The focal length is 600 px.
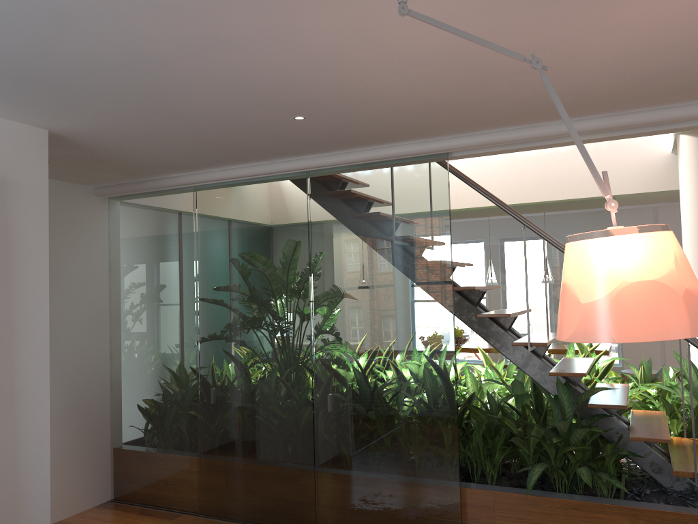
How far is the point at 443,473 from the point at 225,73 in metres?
2.42

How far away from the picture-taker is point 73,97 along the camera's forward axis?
2521mm

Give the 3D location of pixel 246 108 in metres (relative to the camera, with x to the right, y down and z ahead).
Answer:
(-0.46, -0.69, 2.73)

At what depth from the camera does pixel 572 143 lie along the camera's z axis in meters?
3.27

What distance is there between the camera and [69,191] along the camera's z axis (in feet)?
14.2

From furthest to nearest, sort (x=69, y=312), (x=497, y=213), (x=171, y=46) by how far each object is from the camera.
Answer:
1. (x=497, y=213)
2. (x=69, y=312)
3. (x=171, y=46)

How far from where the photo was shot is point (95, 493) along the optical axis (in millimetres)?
4408

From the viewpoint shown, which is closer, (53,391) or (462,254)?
(53,391)

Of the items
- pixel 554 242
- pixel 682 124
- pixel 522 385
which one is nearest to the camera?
pixel 682 124

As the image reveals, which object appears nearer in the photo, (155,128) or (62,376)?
(155,128)

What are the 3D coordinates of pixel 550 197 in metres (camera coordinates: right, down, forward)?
(1.81, -0.58, 5.43)

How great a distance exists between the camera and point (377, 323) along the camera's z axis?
3.61 meters

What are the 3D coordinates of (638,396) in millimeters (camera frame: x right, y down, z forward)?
(2175, 1012, 4543)

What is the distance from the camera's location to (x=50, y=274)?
4159 millimetres

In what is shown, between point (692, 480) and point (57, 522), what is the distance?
157 inches

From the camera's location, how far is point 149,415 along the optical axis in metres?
4.40

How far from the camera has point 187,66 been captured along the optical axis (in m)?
2.21

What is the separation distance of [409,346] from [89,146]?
212cm

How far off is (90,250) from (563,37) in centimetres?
365

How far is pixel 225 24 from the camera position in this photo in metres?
1.88

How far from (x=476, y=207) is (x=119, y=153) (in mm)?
3370

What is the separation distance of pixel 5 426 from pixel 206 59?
1.87 m

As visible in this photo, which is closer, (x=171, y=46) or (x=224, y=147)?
(x=171, y=46)
